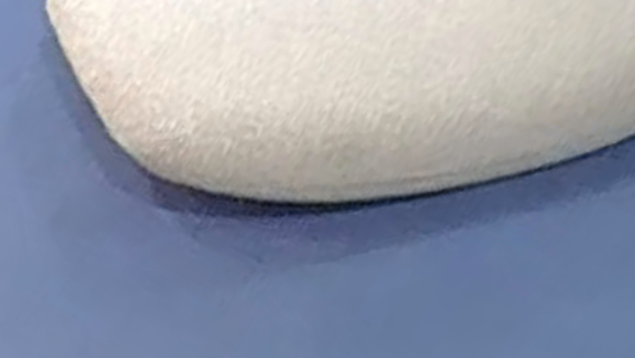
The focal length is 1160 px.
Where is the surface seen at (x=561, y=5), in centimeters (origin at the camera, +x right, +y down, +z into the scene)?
(14.6, -10.4, 70.3)

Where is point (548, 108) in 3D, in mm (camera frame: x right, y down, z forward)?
(128, -39, 650)

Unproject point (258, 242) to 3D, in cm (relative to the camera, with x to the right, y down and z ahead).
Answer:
(-3.2, 3.4, 62.1)

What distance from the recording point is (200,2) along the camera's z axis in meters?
0.661

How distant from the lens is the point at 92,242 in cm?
63.0

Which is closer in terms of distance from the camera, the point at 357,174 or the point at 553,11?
the point at 357,174

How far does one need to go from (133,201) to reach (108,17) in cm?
10.5

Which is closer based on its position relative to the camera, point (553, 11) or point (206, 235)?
point (206, 235)

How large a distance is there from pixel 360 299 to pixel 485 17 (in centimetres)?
19.1

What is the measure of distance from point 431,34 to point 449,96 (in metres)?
0.056

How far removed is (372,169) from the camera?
61.1 cm

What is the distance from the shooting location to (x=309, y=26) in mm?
656

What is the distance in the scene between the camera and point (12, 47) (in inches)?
29.27

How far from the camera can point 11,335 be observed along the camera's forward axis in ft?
1.955

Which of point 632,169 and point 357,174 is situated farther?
point 632,169

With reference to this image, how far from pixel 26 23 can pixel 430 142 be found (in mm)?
302

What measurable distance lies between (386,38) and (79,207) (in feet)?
0.643

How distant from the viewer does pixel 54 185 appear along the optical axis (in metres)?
0.653

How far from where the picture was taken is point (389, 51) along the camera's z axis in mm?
652

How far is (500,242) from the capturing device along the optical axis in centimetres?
63.3

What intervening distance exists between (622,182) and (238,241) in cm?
22.4
